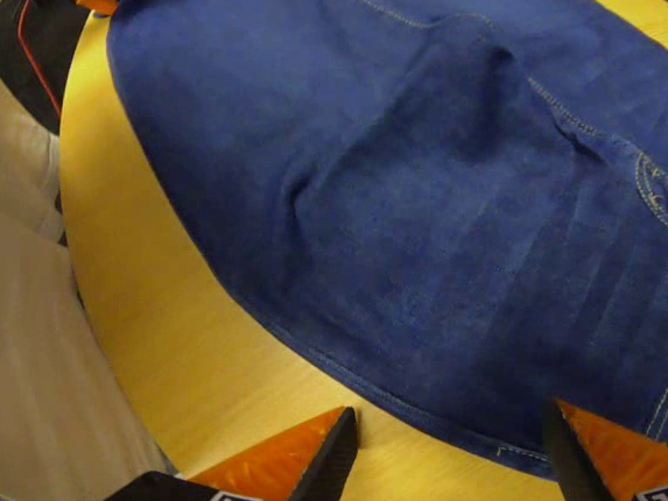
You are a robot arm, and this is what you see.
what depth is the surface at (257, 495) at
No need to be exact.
9 cm
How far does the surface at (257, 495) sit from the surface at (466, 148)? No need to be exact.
21 cm
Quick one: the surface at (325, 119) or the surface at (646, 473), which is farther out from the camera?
the surface at (325, 119)
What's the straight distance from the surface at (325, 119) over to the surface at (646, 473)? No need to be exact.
25 cm
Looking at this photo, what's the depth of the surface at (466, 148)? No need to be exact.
21 cm
